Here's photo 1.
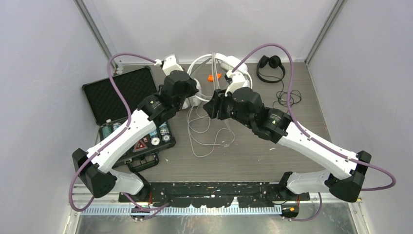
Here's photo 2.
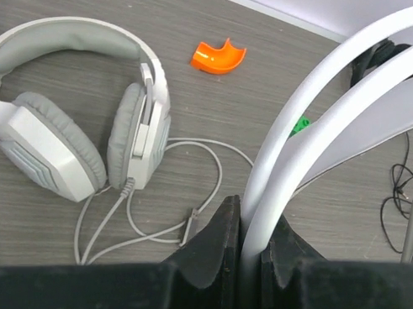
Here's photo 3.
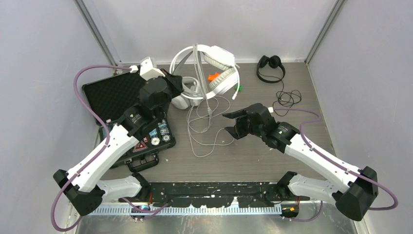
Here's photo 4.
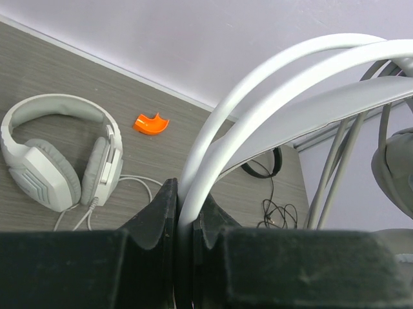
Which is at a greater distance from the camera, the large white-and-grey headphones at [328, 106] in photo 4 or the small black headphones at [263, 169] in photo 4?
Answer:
the small black headphones
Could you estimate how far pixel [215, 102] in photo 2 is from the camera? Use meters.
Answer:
0.519 m
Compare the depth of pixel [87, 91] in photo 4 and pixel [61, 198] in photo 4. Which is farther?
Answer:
pixel [87, 91] in photo 4
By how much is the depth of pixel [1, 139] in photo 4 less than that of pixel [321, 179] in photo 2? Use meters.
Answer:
0.172 m
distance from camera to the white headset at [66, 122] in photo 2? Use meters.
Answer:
0.343 m
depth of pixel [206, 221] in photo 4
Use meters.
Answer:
0.092 m
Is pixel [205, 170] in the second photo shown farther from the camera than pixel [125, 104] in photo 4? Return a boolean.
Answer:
false
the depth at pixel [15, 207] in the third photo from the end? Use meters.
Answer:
0.398 m
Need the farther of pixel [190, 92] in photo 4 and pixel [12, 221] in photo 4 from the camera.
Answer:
pixel [190, 92] in photo 4
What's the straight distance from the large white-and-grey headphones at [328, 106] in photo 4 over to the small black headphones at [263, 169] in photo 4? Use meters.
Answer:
0.701 m
